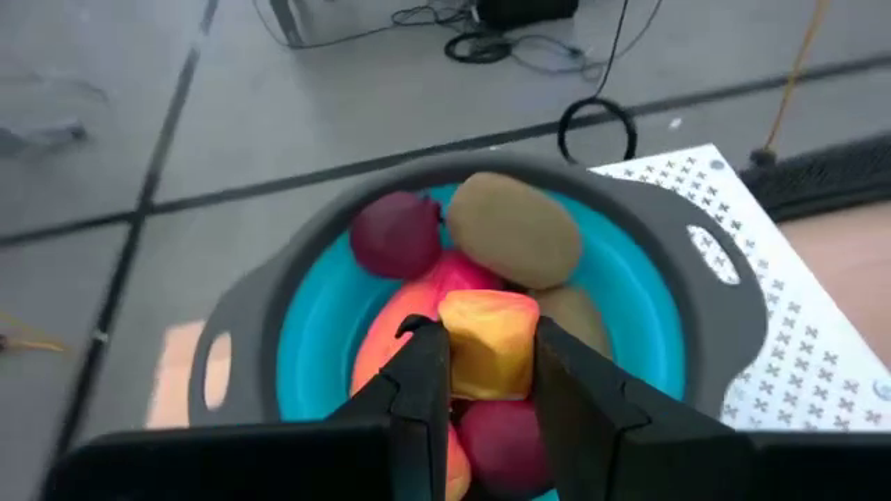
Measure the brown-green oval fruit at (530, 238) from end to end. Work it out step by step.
Actual size ≈ 6.9 cm
Edges: (451, 199), (577, 262)
Size in pixels = √((577 - 451)² + (262 - 199)²) = 141 px
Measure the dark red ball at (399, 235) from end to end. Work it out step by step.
Actual size ≈ 4.6 cm
Edges: (350, 235), (439, 235)
Size in pixels = 439 - 350 = 89 px
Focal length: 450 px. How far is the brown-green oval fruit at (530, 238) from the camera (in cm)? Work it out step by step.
Depth = focal length × actual size / size in pixels = 450 × 6.9 / 141 = 22.0 cm
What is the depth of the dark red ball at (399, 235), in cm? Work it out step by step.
Depth = focal length × actual size / size in pixels = 450 × 4.6 / 89 = 23.3 cm
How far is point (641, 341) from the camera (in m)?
0.208
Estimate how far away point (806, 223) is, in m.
0.454
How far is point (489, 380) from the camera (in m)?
0.098
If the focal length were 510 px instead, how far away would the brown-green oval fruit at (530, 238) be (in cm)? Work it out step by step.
Depth = focal length × actual size / size in pixels = 510 × 6.9 / 141 = 25.0 cm
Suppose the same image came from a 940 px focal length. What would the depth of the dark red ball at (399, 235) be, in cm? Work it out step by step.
Depth = focal length × actual size / size in pixels = 940 × 4.6 / 89 = 48.6 cm
